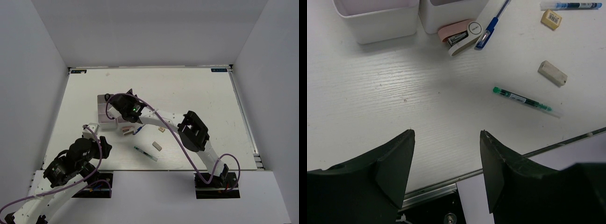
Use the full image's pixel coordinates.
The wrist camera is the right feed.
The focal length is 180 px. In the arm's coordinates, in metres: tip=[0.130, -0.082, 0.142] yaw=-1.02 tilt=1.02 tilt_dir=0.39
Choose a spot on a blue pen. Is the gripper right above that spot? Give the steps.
Blue pen: pixel (491, 29)
Going straight down, the gripper lands at: (427, 134)
Error right in the image ≈ 0.104 m
Error up in the image ≈ 0.179 m
Image right, in the arm's axes = (cos(yaw), sin(yaw)) = (cos(-1.02), sin(-1.02)) = (0.523, -0.852)
Image up, in the arm's axes = (-sin(yaw), cos(yaw)) = (0.852, 0.523)
Move = error right * image right + error up * image up = 0.104 * (0.523, -0.852) + 0.179 * (0.852, 0.523) = (0.207, 0.005) m
Target = tip + move = (0.130, -0.082) + (0.207, 0.005) = (0.337, -0.077) m
Length of the move = sqrt(0.207^2 + 0.005^2) = 0.207 m
Lined up (within 0.02 m)? 0.207 >= 0.02, so no
